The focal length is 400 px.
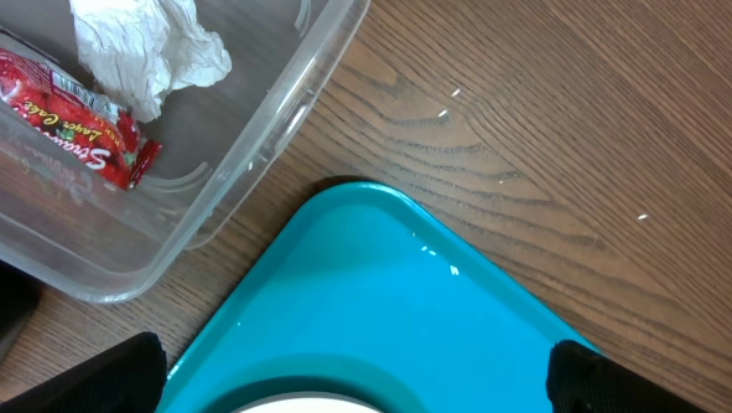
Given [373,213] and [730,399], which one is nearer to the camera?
[373,213]

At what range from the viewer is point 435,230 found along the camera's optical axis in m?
0.248

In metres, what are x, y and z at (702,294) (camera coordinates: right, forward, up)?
(0.253, 0.302, -0.066)

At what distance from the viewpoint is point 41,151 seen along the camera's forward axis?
0.212 meters

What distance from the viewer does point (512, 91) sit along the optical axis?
0.836 ft

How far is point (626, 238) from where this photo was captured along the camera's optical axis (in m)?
0.284

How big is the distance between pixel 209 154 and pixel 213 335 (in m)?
0.110

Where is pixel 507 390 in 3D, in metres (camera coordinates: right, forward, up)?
(0.101, 0.285, -0.131)

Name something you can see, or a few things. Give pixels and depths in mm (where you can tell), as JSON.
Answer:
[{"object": "red wrapper", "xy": [61, 107], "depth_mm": 187}, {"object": "clear tub", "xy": [271, 127]}, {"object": "paper wad", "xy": [148, 45], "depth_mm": 177}]

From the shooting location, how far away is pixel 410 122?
0.247 metres

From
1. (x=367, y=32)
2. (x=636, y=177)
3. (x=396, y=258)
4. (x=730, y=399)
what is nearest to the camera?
(x=367, y=32)

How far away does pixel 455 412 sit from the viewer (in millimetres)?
281

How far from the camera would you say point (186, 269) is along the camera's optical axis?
0.238 meters

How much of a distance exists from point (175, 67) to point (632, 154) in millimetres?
285

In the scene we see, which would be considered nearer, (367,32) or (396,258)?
(367,32)

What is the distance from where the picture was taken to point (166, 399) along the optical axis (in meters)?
0.244

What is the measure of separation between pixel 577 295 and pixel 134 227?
29.3cm

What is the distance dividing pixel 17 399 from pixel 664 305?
0.366 meters
